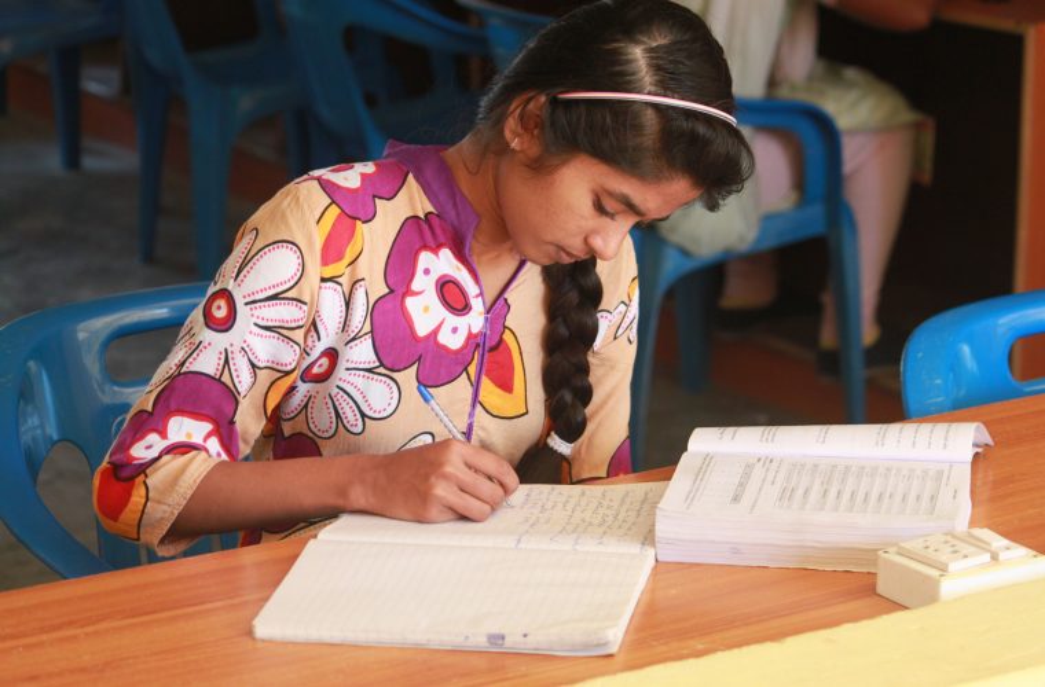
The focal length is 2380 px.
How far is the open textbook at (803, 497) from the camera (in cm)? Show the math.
Edges: (661, 497), (972, 497)
Real size ≈ 25.7 cm
Apparent size = 972 - 661 = 311 px
Distance = focal length * real size / apparent size = 2380 * 25.7 / 311 = 196.7 cm
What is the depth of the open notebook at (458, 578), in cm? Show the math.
Edges: (291, 568), (653, 568)
Real size ≈ 28.4 cm
Apparent size = 653 - 291 = 362 px
Distance = focal length * real size / apparent size = 2380 * 28.4 / 362 = 186.7 cm
